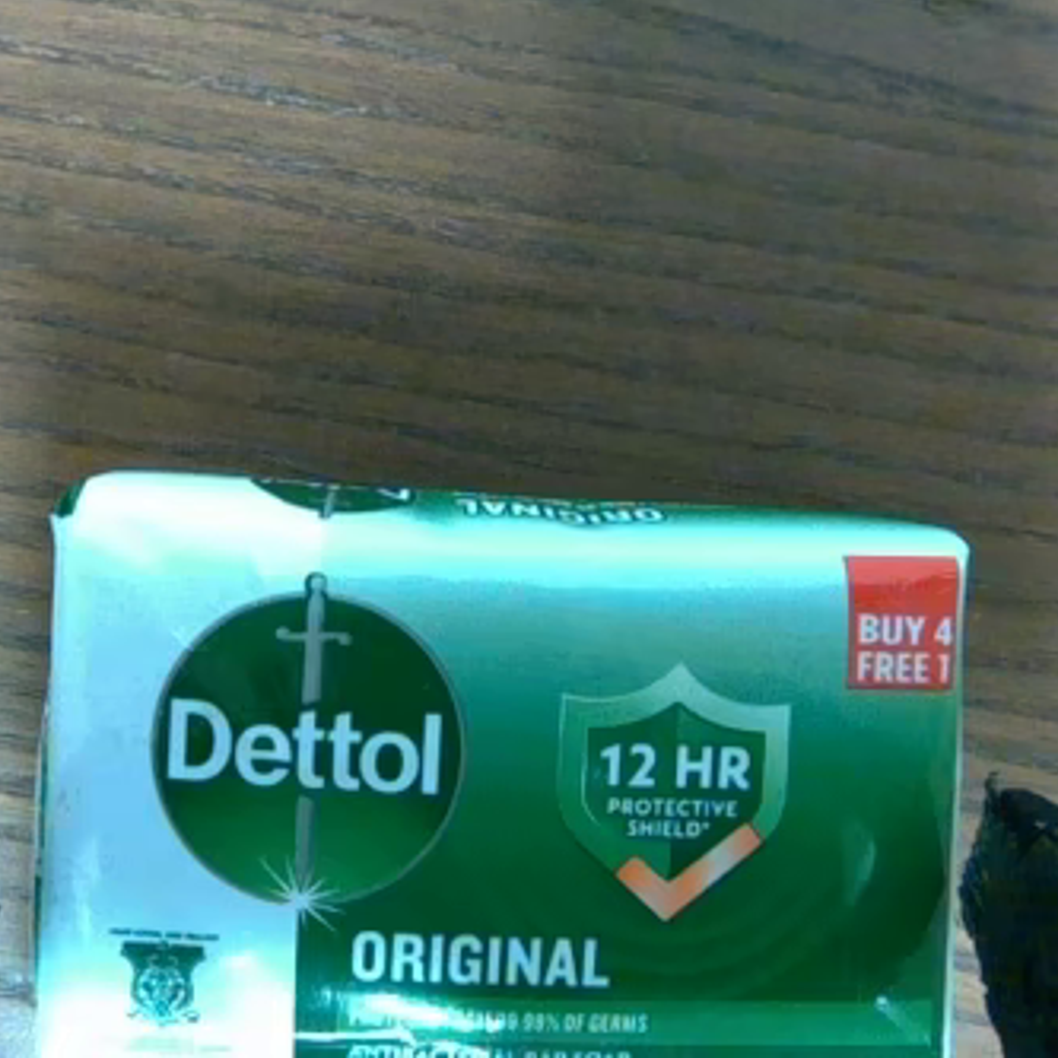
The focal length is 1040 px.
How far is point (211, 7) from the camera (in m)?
0.119
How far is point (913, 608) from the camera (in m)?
0.095
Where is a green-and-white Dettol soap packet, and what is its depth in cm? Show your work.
Location: (500, 773)
Edge pixels: (45, 763), (953, 793)
Size in pixels = √((953 − 45)² + (793 − 763)²) = 908 px
Real size ≈ 8.3 cm
Depth = focal length × real size ÷ size in pixels = 1040 × 8.3 ÷ 908 = 9.5 cm
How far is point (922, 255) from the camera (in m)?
0.122
